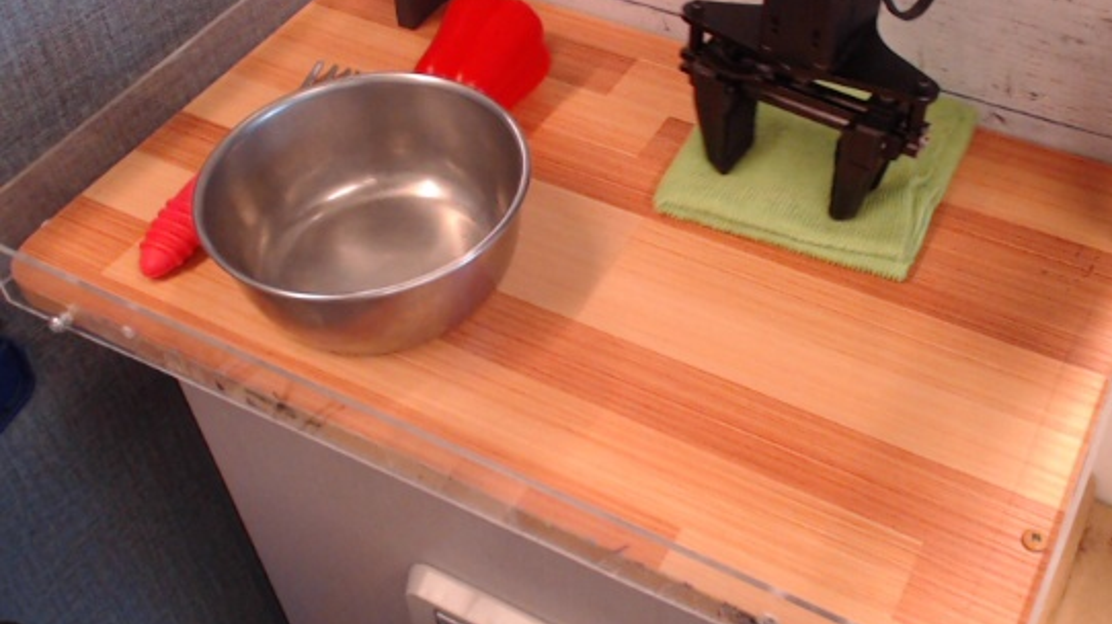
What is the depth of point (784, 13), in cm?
43.5
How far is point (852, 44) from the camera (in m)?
0.454
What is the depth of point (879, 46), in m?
0.455
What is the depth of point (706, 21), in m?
0.464
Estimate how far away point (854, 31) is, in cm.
45.0
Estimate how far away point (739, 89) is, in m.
0.478
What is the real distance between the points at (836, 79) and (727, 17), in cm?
5.1
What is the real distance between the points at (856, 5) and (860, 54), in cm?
2.0
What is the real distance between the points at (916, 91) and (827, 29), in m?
0.038
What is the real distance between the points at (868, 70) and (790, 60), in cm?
2.8
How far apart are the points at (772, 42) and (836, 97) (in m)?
0.035
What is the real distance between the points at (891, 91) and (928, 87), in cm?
1.4
